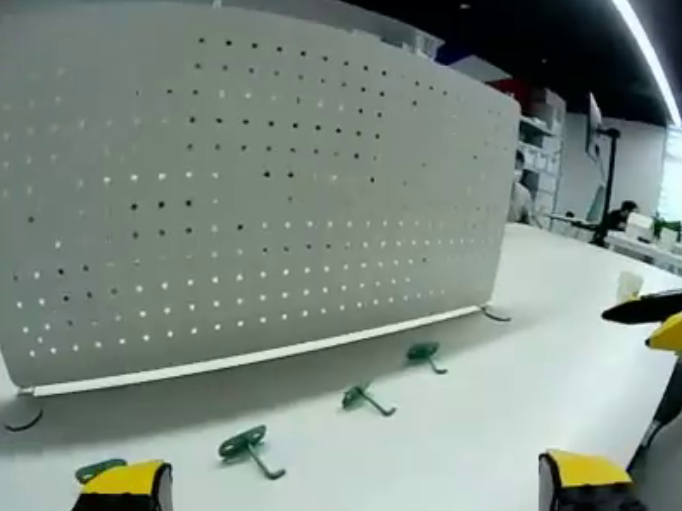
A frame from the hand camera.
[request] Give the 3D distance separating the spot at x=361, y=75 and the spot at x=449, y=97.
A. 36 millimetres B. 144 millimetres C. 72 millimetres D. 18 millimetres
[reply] B
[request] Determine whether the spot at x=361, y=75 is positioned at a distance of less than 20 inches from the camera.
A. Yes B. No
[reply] A
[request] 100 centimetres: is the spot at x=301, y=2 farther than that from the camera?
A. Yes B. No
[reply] A
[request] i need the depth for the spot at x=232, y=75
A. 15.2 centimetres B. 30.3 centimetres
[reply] B
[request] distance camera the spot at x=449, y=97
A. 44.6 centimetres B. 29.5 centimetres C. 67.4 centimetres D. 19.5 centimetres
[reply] A
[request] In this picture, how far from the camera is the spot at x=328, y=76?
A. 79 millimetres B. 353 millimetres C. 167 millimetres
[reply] B
